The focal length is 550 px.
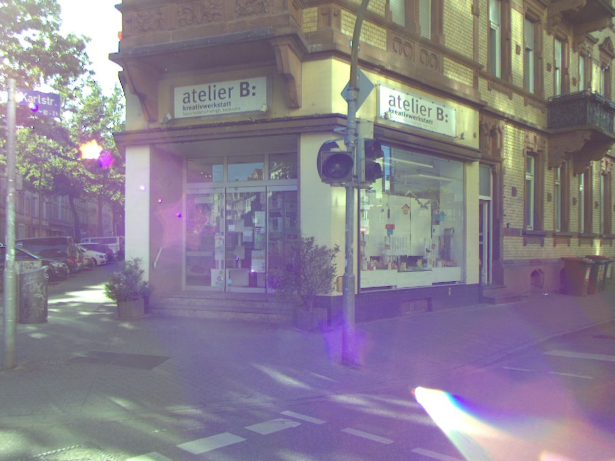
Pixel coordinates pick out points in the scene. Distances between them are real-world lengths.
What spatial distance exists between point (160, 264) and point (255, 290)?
6.51 ft

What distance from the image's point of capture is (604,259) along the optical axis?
701 inches

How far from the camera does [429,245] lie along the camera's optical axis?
12.6 m

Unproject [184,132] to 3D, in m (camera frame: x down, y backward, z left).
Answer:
(-1.74, -9.90, 2.27)

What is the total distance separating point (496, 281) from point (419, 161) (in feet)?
11.5

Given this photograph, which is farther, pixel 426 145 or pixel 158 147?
pixel 426 145

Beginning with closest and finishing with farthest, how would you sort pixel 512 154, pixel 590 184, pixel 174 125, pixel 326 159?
pixel 326 159, pixel 174 125, pixel 512 154, pixel 590 184

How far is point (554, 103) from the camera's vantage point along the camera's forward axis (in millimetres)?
17412

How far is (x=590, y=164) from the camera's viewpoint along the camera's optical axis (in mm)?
20503

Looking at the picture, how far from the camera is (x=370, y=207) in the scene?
11.6m

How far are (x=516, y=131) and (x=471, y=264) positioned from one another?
433 centimetres

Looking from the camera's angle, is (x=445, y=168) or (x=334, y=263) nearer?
(x=334, y=263)

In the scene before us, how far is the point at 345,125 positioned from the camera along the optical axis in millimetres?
7476

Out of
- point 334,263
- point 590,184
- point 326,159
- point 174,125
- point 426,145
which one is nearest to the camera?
point 326,159

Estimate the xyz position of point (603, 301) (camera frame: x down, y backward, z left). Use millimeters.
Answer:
(1731, -15287, -7329)

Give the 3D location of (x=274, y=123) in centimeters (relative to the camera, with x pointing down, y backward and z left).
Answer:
(-176, -951, 60)

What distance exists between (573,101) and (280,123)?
11.1 meters

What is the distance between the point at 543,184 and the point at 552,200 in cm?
62

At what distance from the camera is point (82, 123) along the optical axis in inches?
1632

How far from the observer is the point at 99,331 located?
8.46 m

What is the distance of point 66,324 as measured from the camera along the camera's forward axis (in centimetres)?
898

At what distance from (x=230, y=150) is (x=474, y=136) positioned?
5.71 m

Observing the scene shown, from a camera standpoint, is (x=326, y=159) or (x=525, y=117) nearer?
(x=326, y=159)
